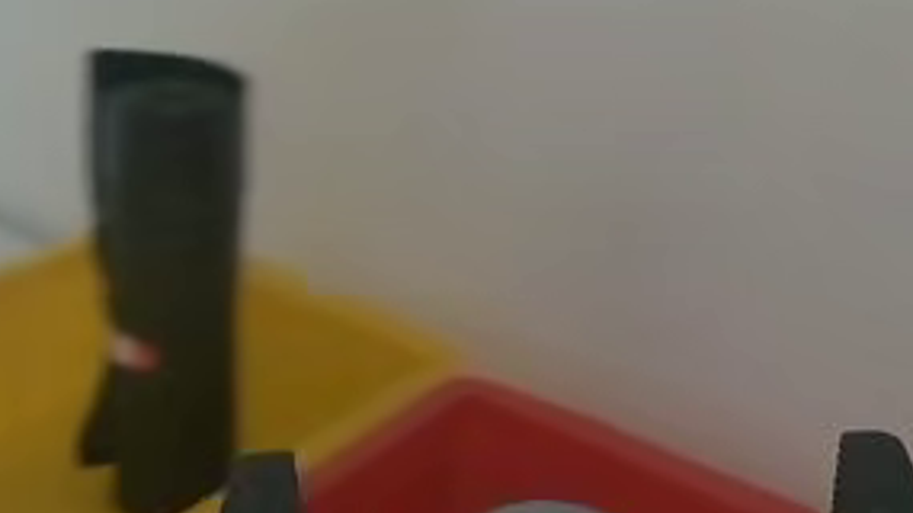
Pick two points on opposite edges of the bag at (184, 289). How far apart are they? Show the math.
Actual span ≈ 4.1 cm
Opposite edges: (102, 287), (237, 291)
Span in pixels = √((237 - 102)² + (291 - 287)²) = 135 px
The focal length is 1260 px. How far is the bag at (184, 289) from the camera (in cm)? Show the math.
Depth = focal length × actual span / span in pixels = 1260 × 4.1 / 135 = 38.3 cm
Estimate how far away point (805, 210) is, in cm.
39.4
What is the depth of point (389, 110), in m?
0.481
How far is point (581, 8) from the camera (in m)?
0.419
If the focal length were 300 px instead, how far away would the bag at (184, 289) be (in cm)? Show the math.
Depth = focal length × actual span / span in pixels = 300 × 4.1 / 135 = 9.1 cm
